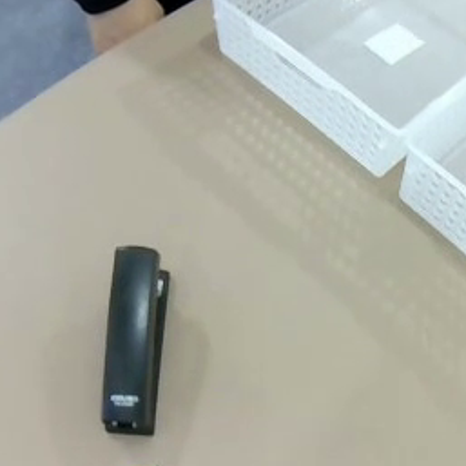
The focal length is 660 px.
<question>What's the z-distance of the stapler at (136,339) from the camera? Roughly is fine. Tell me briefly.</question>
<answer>Roughly 398 mm.</answer>
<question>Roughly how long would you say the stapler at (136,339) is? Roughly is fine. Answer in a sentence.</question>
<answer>It measures roughly 119 mm.</answer>
